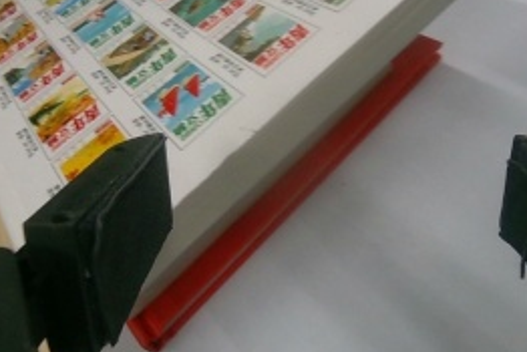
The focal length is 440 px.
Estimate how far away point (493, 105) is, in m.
0.19
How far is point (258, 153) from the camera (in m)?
0.15
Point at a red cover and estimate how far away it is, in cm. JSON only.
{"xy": [155, 324], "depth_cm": 15.4}
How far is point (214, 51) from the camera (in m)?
0.17
